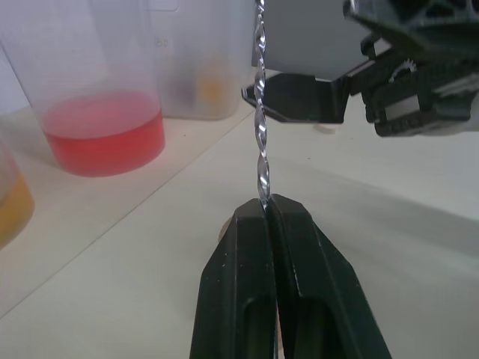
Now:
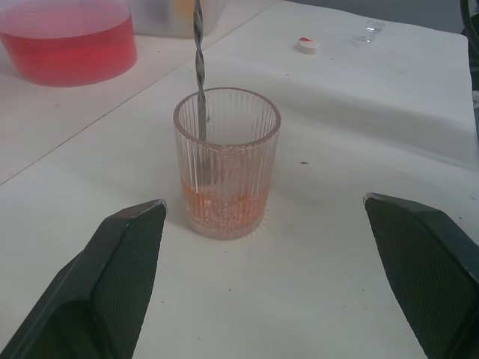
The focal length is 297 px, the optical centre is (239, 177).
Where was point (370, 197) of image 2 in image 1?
on the gripper
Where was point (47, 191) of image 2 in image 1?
[79, 294]
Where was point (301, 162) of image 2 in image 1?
hidden
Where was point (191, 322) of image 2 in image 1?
out of view
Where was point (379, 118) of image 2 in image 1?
[404, 206]
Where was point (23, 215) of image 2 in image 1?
[55, 322]
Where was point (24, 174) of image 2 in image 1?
[58, 273]
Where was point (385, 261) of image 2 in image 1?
on the gripper
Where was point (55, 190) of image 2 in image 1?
[87, 292]
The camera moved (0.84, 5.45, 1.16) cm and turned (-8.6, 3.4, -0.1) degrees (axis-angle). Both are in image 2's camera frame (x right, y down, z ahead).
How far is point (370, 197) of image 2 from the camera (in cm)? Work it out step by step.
Same point in image 1: it moves with the camera, so can't triangulate
Estimated depth ≈ 9.9 cm
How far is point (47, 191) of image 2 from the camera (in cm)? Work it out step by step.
Same point in image 1: (79, 294)
Lens distortion: small
Corrected for the turn = (79, 294) rotated by (8.6, -3.4, 0.1) degrees = (63, 248)
Disparity in y = 248 − 191 = 57 px
Pixels from centre = 248 − 177 = 71 px
Depth = (focal length × move down − pixels from centre × move ahead) / disparity = (297 × 5.45 − 71 × 1.16) / 57 = (1618.65 − 82.36) / 57 = 1536.29 / 57 = 27.0 cm
